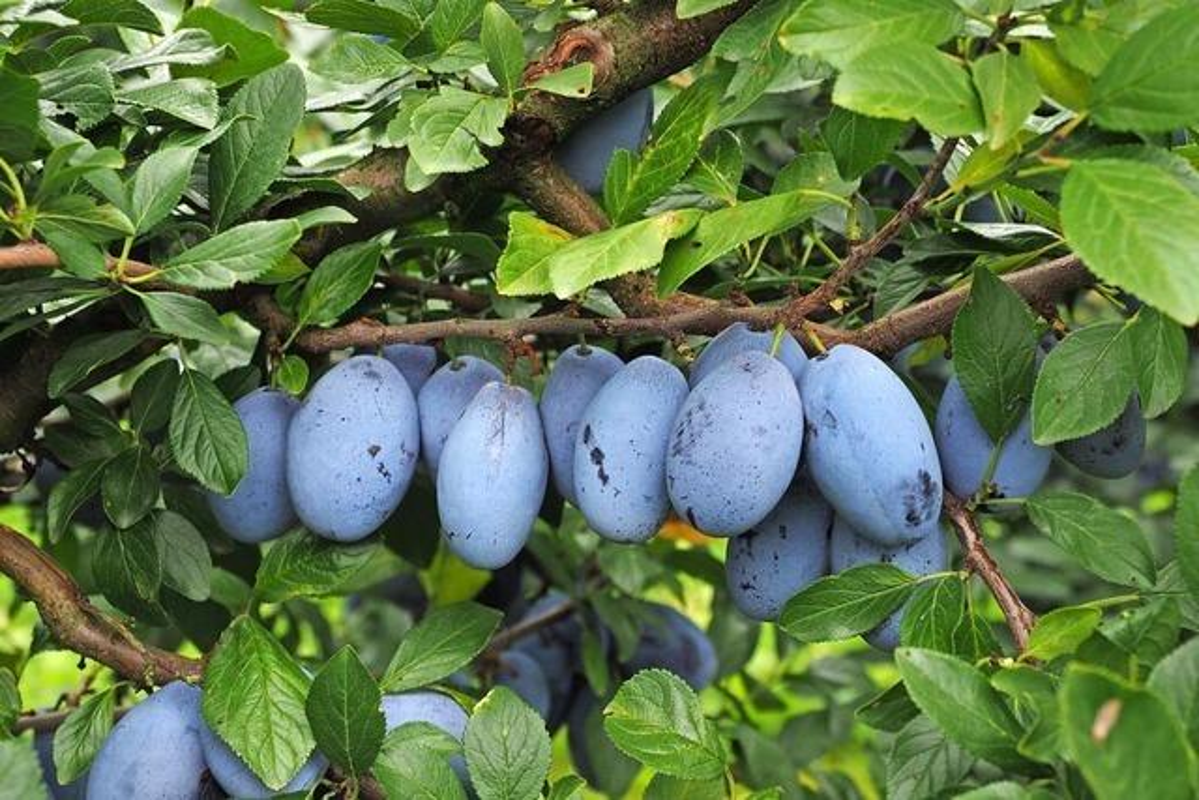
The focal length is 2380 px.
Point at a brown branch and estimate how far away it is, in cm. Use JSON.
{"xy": [990, 570], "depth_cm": 55.8}
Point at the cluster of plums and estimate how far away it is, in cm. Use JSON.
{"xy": [647, 459], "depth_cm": 58.1}
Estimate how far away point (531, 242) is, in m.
0.567
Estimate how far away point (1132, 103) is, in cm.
48.2
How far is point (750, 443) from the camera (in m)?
0.550
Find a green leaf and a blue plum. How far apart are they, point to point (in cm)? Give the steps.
Green leaf: pixel (995, 353), depth ~ 56.2 cm
Blue plum: pixel (870, 446), depth ~ 55.3 cm
Offset across the image ~ 3.8 cm
Depth offset = 56.2 - 55.3 = 0.9 cm
Distance = sqrt(offset across the image**2 + depth offset**2) = sqrt(3.8**2 + 0.9**2) = 3.9 cm
